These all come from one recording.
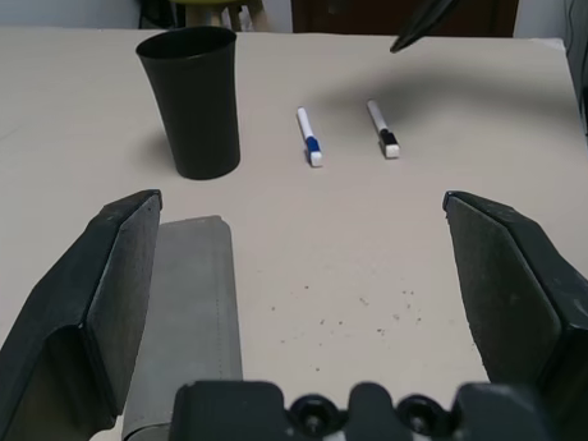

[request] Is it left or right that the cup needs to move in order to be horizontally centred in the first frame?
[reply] Right
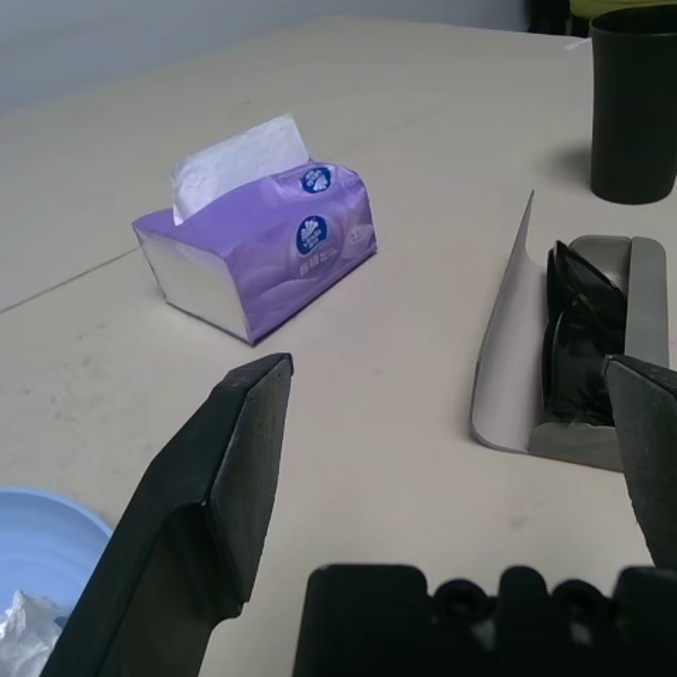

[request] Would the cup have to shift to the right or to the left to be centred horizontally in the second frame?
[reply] Left
